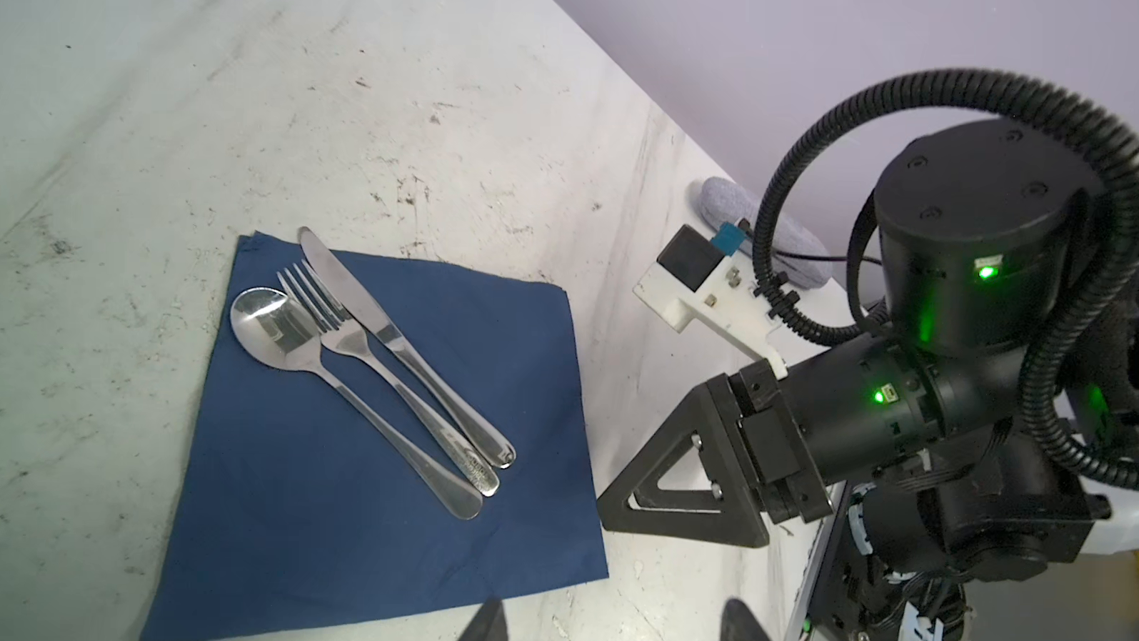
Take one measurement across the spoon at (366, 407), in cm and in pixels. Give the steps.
True span ≈ 16.6 cm
Edges: (236, 296), (481, 506)
Span in pixels = √((481 − 236)² + (506 − 296)²) = 323 px
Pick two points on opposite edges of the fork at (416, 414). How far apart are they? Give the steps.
True span ≈ 16.9 cm
Edges: (284, 268), (489, 495)
Span in pixels = √((489 − 284)² + (495 − 268)²) = 306 px
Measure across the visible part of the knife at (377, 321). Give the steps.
True span ≈ 18.5 cm
Edges: (298, 236), (510, 464)
Span in pixels = √((510 − 298)² + (464 − 236)²) = 311 px
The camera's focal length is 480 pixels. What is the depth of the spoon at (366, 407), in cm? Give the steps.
Depth = focal length × true span ÷ span in pixels = 480 × 16.6 ÷ 323 = 24.7 cm
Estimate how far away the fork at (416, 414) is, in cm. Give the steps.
Depth = focal length × true span ÷ span in pixels = 480 × 16.9 ÷ 306 = 26.5 cm
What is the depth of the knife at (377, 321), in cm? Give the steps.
Depth = focal length × true span ÷ span in pixels = 480 × 18.5 ÷ 311 = 28.6 cm
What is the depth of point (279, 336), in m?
0.254
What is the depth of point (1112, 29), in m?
0.400
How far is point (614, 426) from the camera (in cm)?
33.8
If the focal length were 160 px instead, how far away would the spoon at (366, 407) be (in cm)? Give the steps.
Depth = focal length × true span ÷ span in pixels = 160 × 16.6 ÷ 323 = 8.2 cm
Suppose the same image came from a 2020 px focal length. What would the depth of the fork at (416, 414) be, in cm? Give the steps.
Depth = focal length × true span ÷ span in pixels = 2020 × 16.9 ÷ 306 = 111.6 cm
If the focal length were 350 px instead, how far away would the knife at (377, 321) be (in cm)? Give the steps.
Depth = focal length × true span ÷ span in pixels = 350 × 18.5 ÷ 311 = 20.8 cm
